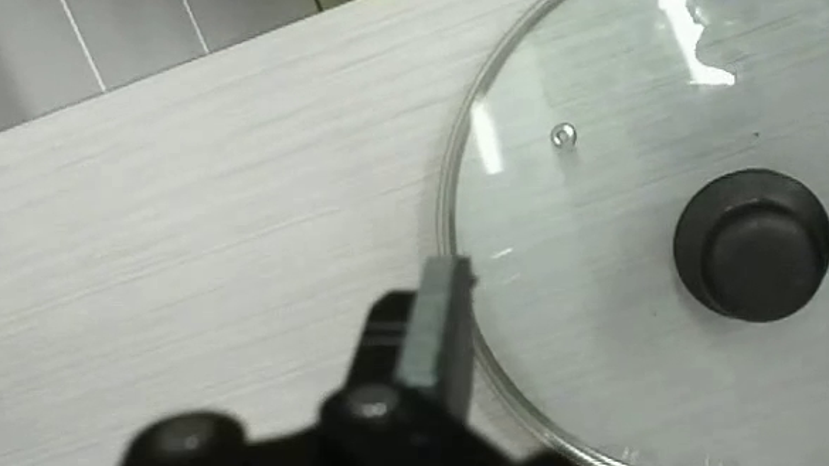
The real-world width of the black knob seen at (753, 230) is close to 6.1 cm.
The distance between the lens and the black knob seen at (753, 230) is 38.2 cm.
